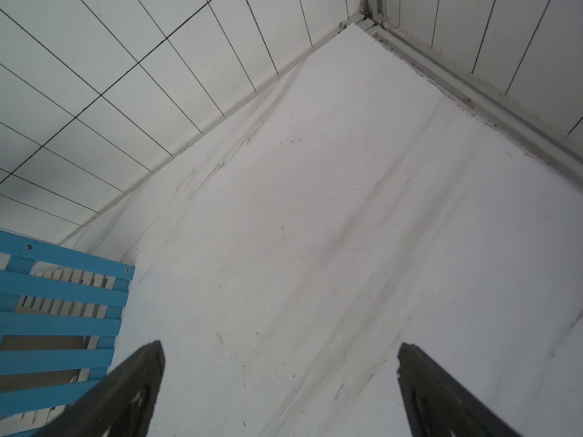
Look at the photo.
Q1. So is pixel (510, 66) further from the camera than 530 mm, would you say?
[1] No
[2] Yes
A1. [1] No

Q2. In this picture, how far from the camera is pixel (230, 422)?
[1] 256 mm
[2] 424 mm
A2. [1] 256 mm

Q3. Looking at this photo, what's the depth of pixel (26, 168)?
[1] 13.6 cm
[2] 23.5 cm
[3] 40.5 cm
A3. [3] 40.5 cm

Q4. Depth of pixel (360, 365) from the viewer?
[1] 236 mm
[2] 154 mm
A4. [1] 236 mm

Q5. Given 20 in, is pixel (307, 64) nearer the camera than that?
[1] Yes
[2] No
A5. [1] Yes

